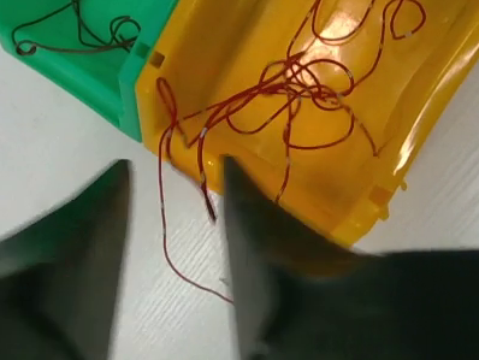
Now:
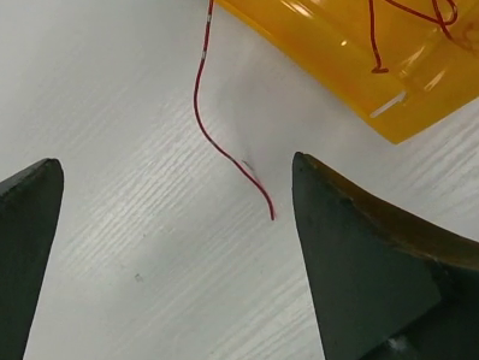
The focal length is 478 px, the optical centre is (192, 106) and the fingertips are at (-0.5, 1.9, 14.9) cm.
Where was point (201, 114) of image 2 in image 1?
[171, 257]
